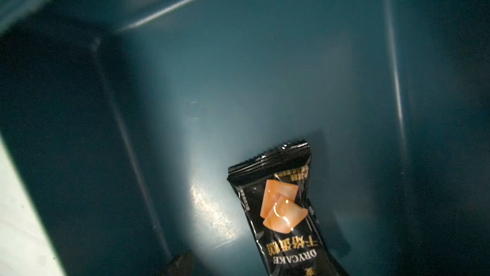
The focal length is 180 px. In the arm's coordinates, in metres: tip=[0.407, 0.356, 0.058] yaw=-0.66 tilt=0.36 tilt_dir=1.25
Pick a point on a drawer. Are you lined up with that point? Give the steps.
Drawer: at (220, 78)
Spot straight below the gripper: (260, 238)
Offset right in the image ≈ -0.029 m
Offset up in the image ≈ 0.095 m
Image right, in the arm's axes = (cos(yaw), sin(yaw)) = (cos(-0.66), sin(-0.66)) = (0.790, -0.613)
Image up, in the arm's axes = (-sin(yaw), cos(yaw)) = (0.613, 0.790)
Move = offset right × image right + offset up × image up = -0.029 × (0.790, -0.613) + 0.095 × (0.613, 0.790) = (0.035, 0.093) m
New position = tip + move = (0.407, 0.356) + (0.035, 0.093) = (0.442, 0.449) m
Length of the move = √(0.035² + 0.093²) = 0.099 m
Lined up (within 0.02 m)? 0.099 ≥ 0.02, so no
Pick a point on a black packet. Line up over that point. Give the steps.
Black packet: at (281, 217)
Spot straight below the gripper: (260, 238)
Offset right in the image ≈ 0.013 m
Offset up in the image ≈ 0.015 m
Image right, in the arm's axes = (cos(yaw), sin(yaw)) = (cos(-0.66), sin(-0.66)) = (0.790, -0.613)
Image up, in the arm's axes = (-sin(yaw), cos(yaw)) = (0.613, 0.790)
Move = offset right × image right + offset up × image up = 0.013 × (0.790, -0.613) + 0.015 × (0.613, 0.790) = (0.019, 0.004) m
New position = tip + move = (0.407, 0.356) + (0.019, 0.004) = (0.426, 0.360) m
Length of the move = √(0.019² + 0.004²) = 0.019 m
Lined up before the move (within 0.02 m)? 0.019 < 0.02, so yes
